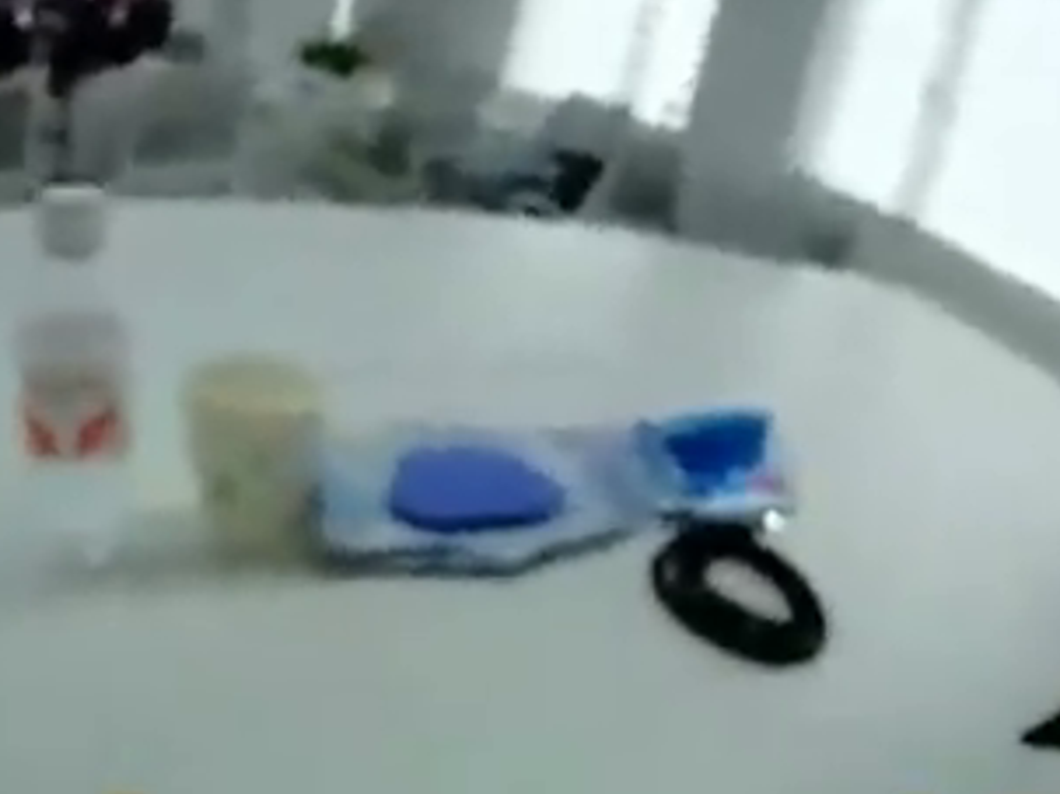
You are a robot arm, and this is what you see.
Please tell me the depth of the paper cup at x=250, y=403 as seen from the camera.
31.7 cm.
